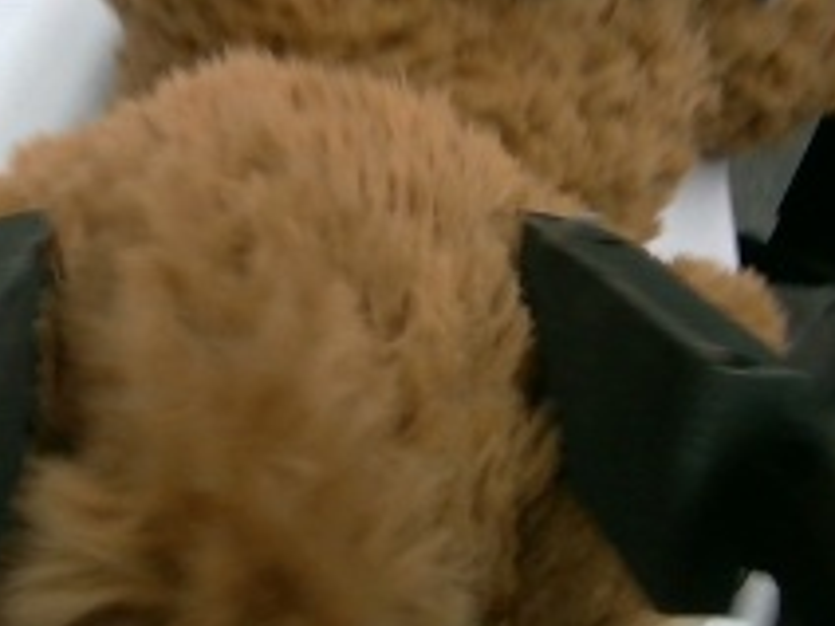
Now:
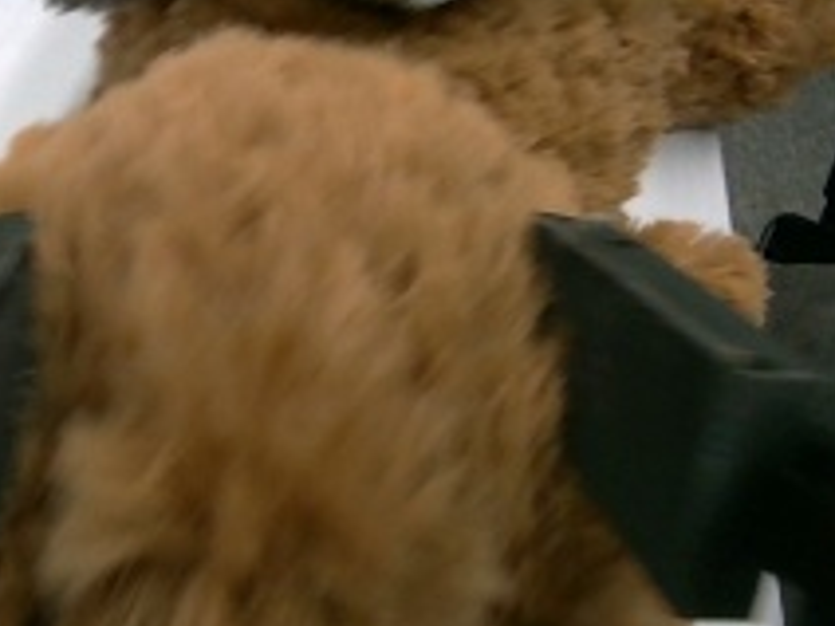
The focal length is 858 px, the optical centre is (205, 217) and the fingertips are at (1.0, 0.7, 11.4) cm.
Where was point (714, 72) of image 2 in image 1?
[734, 111]
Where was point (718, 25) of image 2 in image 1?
[747, 67]
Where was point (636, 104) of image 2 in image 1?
[662, 146]
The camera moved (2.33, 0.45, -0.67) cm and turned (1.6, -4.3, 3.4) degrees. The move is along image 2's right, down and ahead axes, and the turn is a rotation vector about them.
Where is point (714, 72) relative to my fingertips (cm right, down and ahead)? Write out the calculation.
Same point in image 1: (734, 111)
Lens distortion: small
Without the rotation = (734, 111) rotated by (-1.6, 4.3, -3.4) degrees = (818, 96)
Parallax in x = 818 - 714 = 104 px
Pixels from centre = 818 - 205 = 613 px
Depth = (focal length * move right - pixels from centre * move ahead) / parallax = (858 * 2.33 - 613 * (-0.67)) / 104 = (1999.14 - (-410.71)) / 104 = 2409.85 / 104 = 23.2 cm
Right of the camera = (x - centre x) * depth / focal length = (714 - 205) * 23.2 / 858 = 13.8 cm
Down from the camera = (y - centre y) * depth / focal length = (72 - 217) * 23.2 / 858 = -3.9 cm
From the fingertips = (right, down, depth) - fingertips = (13.8, -3.9, 23.2) - (1.0, 0.7, 11.4) = (12.8, -4.6, 11.8) cm
If I closed now, would that point be between the fingertips? no
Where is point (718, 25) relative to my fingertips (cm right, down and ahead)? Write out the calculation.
Same point in image 1: (747, 67)
Lens distortion: small
Without the rotation = (747, 67) rotated by (-1.6, 4.3, -3.4) degrees = (829, 49)
Parallax in x = 829 - 718 = 111 px
Pixels from centre = 829 - 205 = 624 px
Depth = (focal length * move right - pixels from centre * move ahead) / parallax = (858 * 2.33 - 624 * (-0.67)) / 111 = (1999.14 - (-418.08)) / 111 = 2417.22 / 111 = 21.8 cm
Right of the camera ~ 13.2 cm
Down from the camera ~ -4.9 cm
From the fingertips = (right, down, depth) - fingertips = (13.2, -4.9, 21.8) - (1.0, 0.7, 11.4) = (12.2, -5.6, 10.4) cm
If I closed now, would that point be between the fingertips? no
